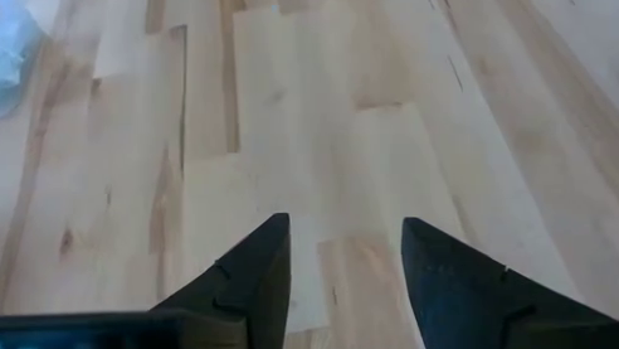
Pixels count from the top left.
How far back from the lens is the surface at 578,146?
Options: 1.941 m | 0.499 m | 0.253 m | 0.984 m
0.253 m
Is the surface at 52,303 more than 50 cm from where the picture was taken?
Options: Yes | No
No
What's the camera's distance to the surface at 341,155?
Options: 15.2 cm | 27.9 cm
27.9 cm
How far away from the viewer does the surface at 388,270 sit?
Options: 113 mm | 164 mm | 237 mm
237 mm
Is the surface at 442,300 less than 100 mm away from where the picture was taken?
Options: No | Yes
Yes
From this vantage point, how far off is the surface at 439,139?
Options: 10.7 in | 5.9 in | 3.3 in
10.7 in
